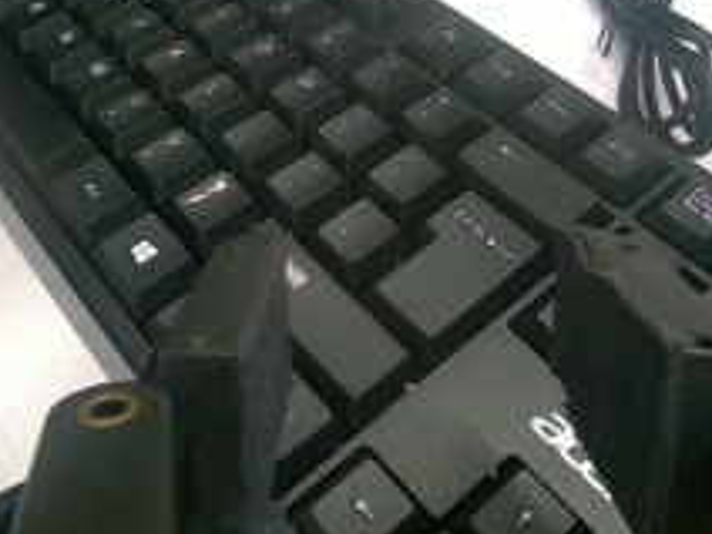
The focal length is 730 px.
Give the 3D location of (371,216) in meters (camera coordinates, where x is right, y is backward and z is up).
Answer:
(0.003, -0.159, 0.011)

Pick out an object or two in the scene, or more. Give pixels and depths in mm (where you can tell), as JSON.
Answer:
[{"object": "keyboard", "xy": [320, 129], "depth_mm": 174}, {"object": "cable", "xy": [656, 28]}]

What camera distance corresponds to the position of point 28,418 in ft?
0.514

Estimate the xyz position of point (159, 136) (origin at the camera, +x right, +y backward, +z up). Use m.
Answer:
(-0.049, -0.180, 0.033)

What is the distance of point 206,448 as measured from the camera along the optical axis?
7.5 centimetres

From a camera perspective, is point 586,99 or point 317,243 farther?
point 586,99

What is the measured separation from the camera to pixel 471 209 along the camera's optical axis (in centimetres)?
15.9

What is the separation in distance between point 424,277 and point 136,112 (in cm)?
8.6

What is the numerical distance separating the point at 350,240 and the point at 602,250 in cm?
7.0

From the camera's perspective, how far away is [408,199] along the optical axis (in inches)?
6.34

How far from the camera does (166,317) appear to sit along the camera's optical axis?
5.89 inches

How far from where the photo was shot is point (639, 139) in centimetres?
16.9

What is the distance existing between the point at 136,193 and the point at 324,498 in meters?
0.089

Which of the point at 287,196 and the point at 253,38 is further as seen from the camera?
the point at 253,38

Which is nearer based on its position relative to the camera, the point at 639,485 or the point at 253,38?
the point at 639,485

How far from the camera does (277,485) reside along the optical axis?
0.132 meters

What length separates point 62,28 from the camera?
0.673ft

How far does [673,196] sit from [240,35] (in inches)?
4.67
